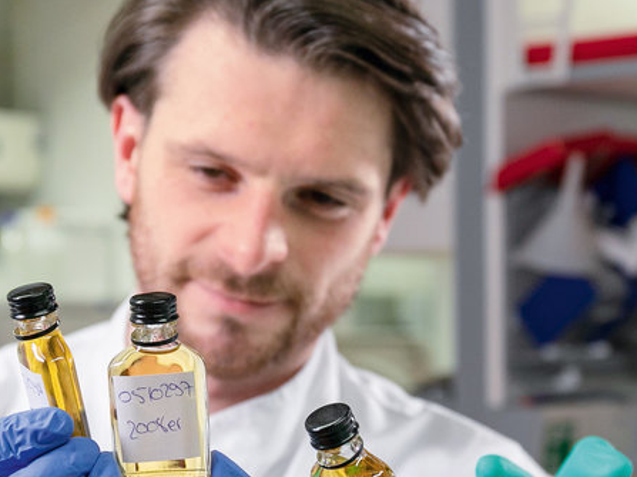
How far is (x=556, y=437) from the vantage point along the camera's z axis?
2.31 m

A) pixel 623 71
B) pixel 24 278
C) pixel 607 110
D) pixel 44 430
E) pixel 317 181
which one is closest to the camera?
pixel 44 430

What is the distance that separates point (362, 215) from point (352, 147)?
8 centimetres

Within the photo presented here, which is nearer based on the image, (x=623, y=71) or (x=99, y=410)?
(x=99, y=410)

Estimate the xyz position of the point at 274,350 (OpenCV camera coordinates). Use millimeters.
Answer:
(-45, 117, 1254)

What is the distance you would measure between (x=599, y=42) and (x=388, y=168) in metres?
1.04

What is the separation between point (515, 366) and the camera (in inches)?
94.1

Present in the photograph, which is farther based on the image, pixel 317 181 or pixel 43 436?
pixel 317 181

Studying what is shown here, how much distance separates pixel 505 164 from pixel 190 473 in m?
1.64

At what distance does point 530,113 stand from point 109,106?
117cm

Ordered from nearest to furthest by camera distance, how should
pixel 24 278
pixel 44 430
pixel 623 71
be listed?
pixel 44 430, pixel 623 71, pixel 24 278

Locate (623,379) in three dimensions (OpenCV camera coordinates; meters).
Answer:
(0.66, 0.30, 2.53)

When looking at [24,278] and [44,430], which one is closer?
[44,430]

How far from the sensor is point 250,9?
4.13 ft

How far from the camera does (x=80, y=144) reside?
5.44 m

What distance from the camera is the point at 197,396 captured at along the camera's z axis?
0.81 m

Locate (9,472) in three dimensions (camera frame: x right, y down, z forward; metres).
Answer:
(-0.21, 0.16, 0.84)

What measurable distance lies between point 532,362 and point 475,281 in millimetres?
202

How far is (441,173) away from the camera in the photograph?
1.43 m

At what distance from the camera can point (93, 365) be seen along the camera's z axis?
131 centimetres

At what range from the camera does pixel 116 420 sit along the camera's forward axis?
828mm

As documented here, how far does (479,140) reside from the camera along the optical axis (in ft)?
7.92

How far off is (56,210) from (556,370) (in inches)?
137
